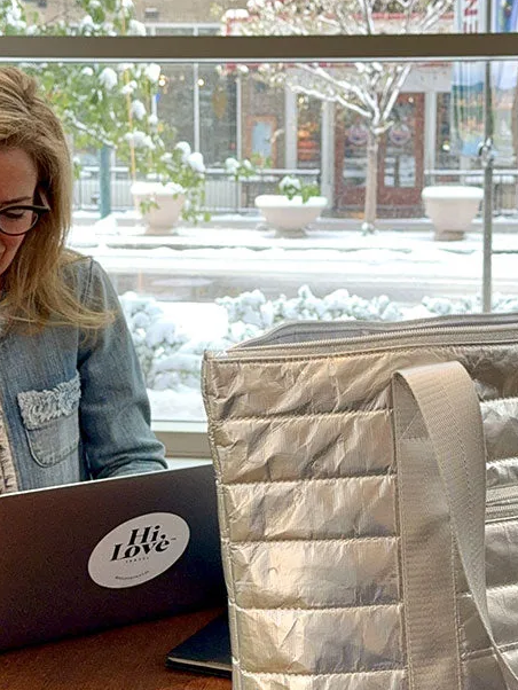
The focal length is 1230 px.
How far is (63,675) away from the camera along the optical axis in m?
1.12

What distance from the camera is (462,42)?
2.78 meters

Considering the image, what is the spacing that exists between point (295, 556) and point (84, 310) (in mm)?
1118

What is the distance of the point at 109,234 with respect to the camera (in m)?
3.07

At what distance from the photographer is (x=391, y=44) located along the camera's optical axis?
9.13 ft

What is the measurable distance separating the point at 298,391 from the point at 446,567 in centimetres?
14

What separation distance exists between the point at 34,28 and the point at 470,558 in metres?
2.49

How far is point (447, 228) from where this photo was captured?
9.68ft

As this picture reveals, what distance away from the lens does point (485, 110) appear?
9.46ft

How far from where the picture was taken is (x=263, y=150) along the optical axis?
2985mm

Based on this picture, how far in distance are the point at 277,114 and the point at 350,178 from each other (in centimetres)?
23

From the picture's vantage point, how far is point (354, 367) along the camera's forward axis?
736 millimetres

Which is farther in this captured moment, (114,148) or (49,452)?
(114,148)

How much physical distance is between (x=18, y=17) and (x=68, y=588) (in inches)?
83.2

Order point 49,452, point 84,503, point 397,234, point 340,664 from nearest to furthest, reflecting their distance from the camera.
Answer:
1. point 340,664
2. point 84,503
3. point 49,452
4. point 397,234

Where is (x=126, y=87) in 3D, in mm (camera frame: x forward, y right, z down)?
(2976, -319, -620)

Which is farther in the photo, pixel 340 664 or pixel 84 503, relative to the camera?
pixel 84 503

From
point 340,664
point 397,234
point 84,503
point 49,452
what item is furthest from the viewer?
point 397,234

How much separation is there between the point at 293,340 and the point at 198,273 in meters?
2.26

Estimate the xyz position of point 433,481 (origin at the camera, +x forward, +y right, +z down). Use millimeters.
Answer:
(737, 105, 83)

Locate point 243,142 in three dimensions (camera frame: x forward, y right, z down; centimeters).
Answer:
(298, -4, -49)

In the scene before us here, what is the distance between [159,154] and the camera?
119 inches

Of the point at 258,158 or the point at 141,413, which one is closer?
the point at 141,413
